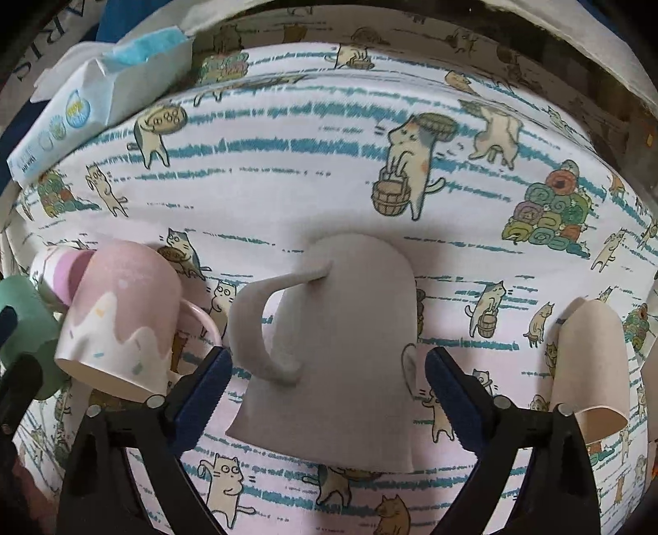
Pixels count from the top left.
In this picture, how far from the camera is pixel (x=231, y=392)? 14.7 cm
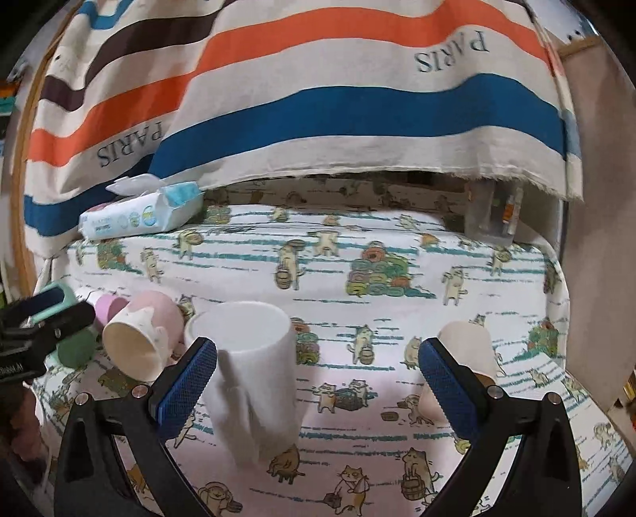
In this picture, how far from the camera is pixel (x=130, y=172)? 30.7 cm
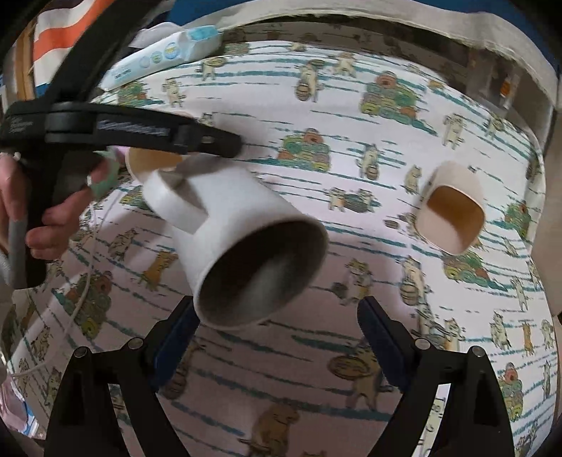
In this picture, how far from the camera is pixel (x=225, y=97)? 25.1 cm
